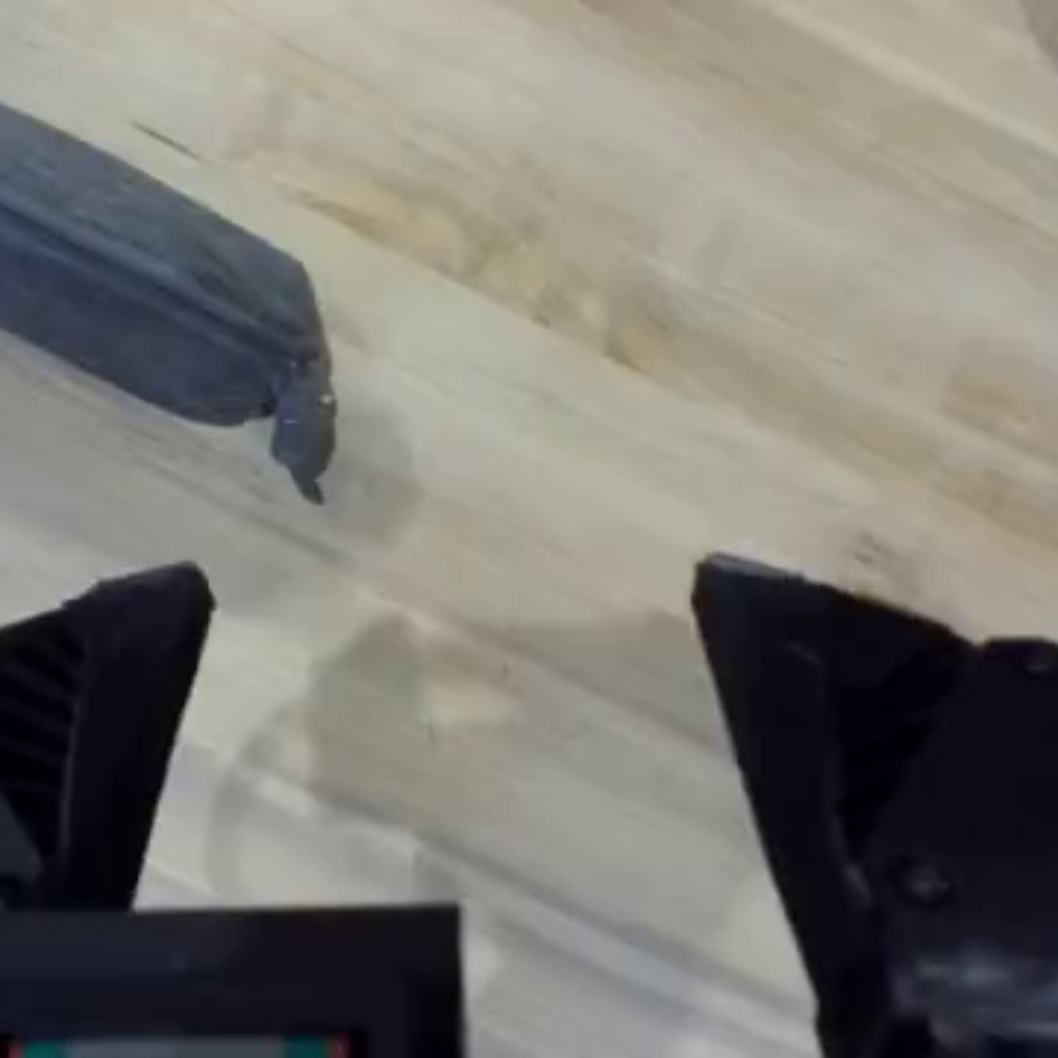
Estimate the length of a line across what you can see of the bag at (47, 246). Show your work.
Actual span ≈ 8.2 cm
Opposite edges: (3, 327), (101, 150)
Span in the image = √((101 − 3)² + (327 − 150)²) = 202 px
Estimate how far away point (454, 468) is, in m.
0.47
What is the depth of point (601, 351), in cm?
47.6
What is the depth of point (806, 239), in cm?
48.7
